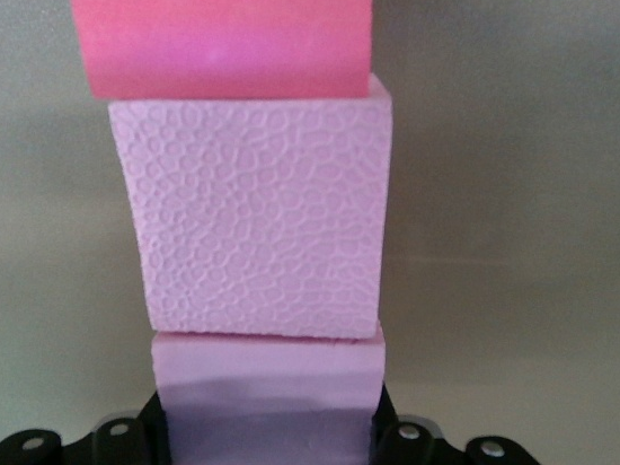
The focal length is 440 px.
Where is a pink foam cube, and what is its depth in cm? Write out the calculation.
Pixel: (271, 412)
Edges: (168, 419), (370, 416)
Apparent span = √((370 - 168)² + (419 - 416)²) = 202 px
Physical span ≈ 5.9 cm
Depth = focal length · physical span / apparent span = 440 · 5.9 / 202 = 12.9 cm
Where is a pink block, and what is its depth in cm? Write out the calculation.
Pixel: (170, 28)
Edges: (78, 29), (370, 29)
Apparent span = 370 - 78 = 292 px
Physical span ≈ 5.8 cm
Depth = focal length · physical span / apparent span = 440 · 5.8 / 292 = 8.7 cm
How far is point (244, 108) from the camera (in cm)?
9.2
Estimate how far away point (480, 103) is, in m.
0.145
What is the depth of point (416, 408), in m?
0.199
